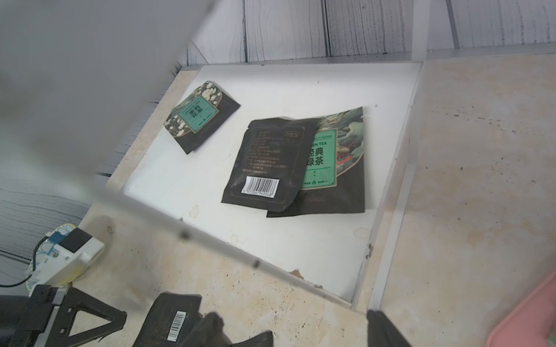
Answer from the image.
Query: I'd like the distance from the camera to the spot at (x=372, y=334). No need to be exact. Tell me briefly.
Result: 83 millimetres from the camera.
Query: The spot at (x=314, y=162) is how far from the camera? No need to be exact. Tell me briefly.
Result: Roughly 201 millimetres from the viewpoint.
Query: Along the viewing direction, how far away is the spot at (x=212, y=152)? No need to be exact. Tell me briefly.
Result: Looks like 267 millimetres.
Query: How far from the spot at (x=212, y=152) is the spot at (x=163, y=310)? No need to be exact. Tell me briefly.
Result: Roughly 272 millimetres in a straight line.
Query: How far is the spot at (x=163, y=310) beyond the spot at (x=199, y=119) as seen from the camera? No need to be exact. Tell me briefly.
Result: Around 94 millimetres, I think.
Query: How long would a straight line from the spot at (x=199, y=221) to the spot at (x=199, y=119) be? No need to be exact. Tell me briefly.
Result: 123 millimetres or so.
Query: What distance separates the spot at (x=184, y=200) from the camera? No need to be exact. Tell me briefly.
Result: Estimated at 252 millimetres.
